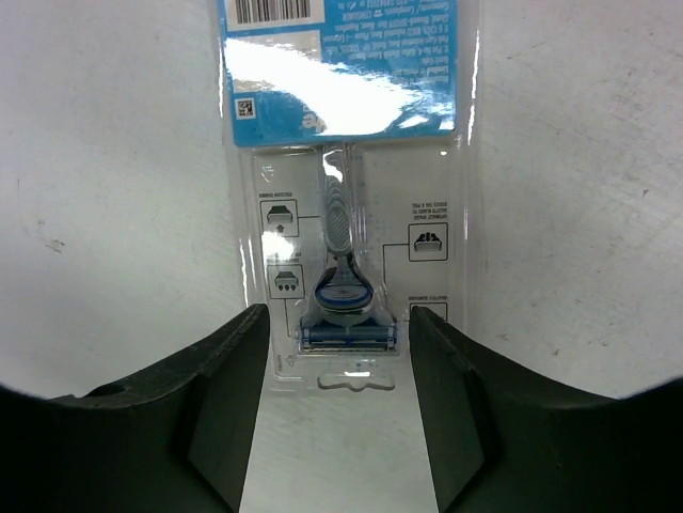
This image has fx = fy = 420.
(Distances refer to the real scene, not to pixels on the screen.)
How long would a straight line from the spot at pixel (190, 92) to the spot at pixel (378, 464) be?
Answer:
Best guess: 19.1 centimetres.
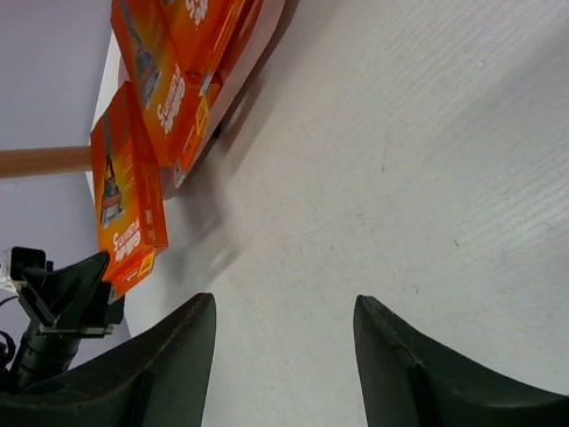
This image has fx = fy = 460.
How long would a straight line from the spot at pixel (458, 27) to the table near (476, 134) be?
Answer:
Best guess: 4.8 centimetres.
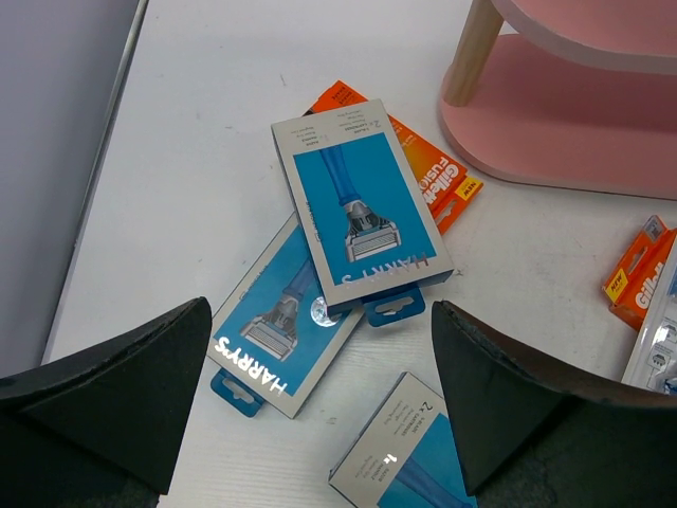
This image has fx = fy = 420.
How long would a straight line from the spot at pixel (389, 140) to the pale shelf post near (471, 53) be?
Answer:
Best guess: 10.3 centimetres.
